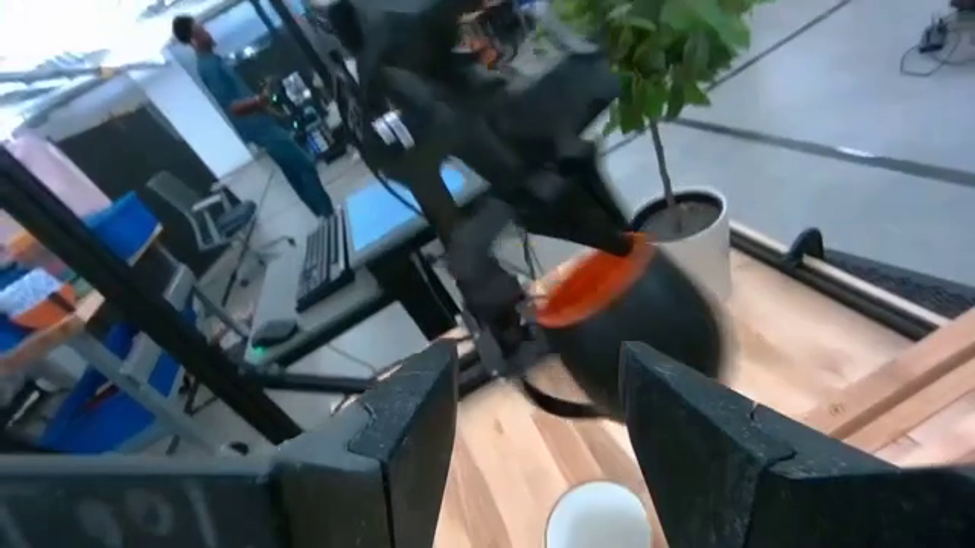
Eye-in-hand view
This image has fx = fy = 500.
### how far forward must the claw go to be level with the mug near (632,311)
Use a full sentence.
The remaining forward travel before the fingers are even with the mug near (632,311) is 15.6 cm.

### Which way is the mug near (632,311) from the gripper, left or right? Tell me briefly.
Measured against the claw, the mug near (632,311) lies right.

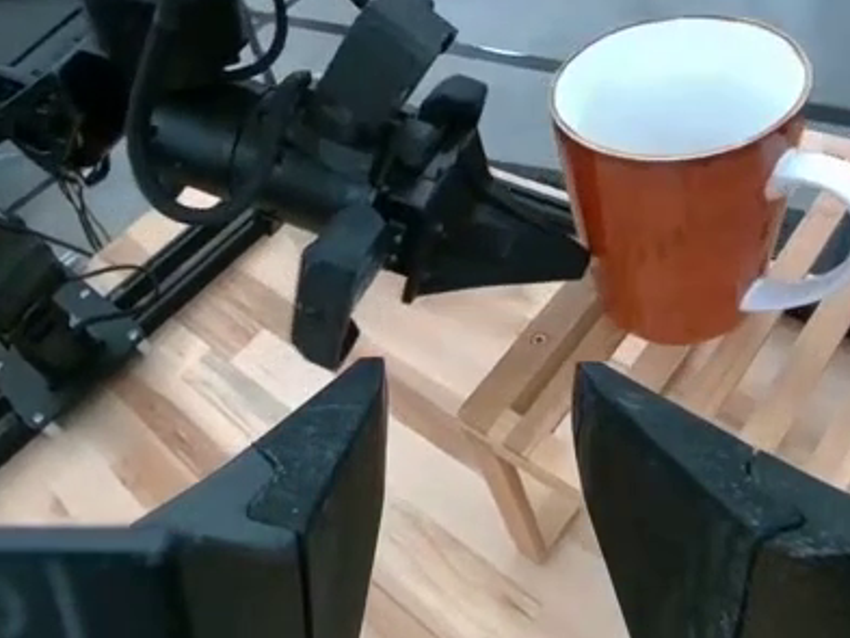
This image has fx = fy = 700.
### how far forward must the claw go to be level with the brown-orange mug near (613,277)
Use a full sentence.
The remaining forward travel before the fingers are even with the brown-orange mug near (613,277) is 19.3 cm.

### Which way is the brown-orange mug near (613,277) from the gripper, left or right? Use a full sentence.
Measured against the claw, the brown-orange mug near (613,277) lies right.

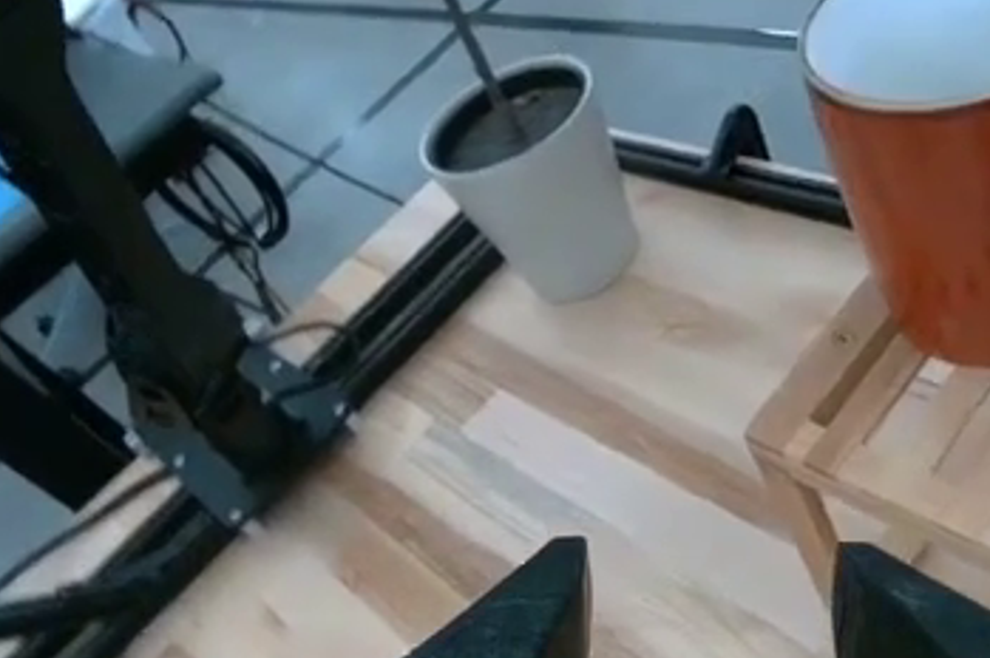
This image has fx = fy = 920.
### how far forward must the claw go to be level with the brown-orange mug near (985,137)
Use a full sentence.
The remaining forward travel before the fingers are even with the brown-orange mug near (985,137) is 16.4 cm.

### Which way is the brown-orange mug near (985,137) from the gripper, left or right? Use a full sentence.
Measured against the claw, the brown-orange mug near (985,137) lies right.

